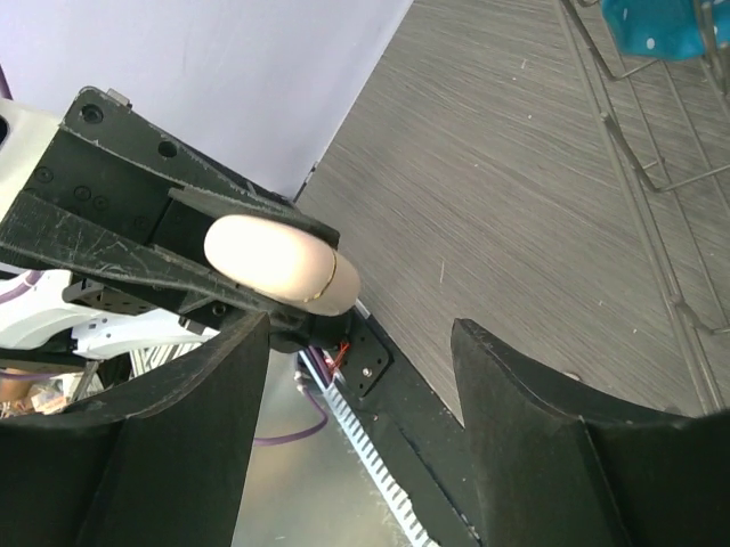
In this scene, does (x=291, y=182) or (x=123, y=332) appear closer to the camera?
(x=123, y=332)

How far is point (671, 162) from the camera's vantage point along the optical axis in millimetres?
361

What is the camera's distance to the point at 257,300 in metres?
0.159

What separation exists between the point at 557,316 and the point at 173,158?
13.47 inches

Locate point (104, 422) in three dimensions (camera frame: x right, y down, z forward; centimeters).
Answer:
(-3.4, 1.9, 5.7)

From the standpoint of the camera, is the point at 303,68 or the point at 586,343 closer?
the point at 586,343

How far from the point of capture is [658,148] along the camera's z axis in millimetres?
369

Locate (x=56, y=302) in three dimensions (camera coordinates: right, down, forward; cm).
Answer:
(-25.7, 2.5, 36.6)

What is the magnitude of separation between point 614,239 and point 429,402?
0.239 meters

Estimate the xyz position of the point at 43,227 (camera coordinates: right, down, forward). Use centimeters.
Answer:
(-12.5, -1.8, 17.1)

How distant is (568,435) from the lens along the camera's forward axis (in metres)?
0.063

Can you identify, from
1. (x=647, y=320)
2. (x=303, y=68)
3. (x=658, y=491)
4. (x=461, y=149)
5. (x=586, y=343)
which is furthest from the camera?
(x=303, y=68)

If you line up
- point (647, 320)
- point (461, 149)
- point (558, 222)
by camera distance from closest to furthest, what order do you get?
1. point (647, 320)
2. point (558, 222)
3. point (461, 149)

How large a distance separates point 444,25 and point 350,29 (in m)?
0.174

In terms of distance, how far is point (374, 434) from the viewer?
0.510 m

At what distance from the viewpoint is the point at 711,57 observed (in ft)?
1.119

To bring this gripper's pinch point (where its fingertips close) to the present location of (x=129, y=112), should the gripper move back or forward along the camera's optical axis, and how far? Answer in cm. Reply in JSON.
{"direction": "forward", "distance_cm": 3.3}

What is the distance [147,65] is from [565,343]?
0.600 m

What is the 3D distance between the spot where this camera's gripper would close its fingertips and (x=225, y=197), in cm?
7.4

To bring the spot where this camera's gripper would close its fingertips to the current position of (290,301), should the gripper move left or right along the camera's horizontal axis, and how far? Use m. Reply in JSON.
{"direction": "left", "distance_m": 0.022}

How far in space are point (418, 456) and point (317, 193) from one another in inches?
16.19

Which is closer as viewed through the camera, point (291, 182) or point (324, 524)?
point (324, 524)

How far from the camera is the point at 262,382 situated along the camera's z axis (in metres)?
0.141

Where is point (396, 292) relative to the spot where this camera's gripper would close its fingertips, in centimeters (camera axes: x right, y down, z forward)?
(3.8, 0.5, 38.8)

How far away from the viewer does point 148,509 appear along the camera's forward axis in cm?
7.0

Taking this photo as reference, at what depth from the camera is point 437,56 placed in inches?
22.62
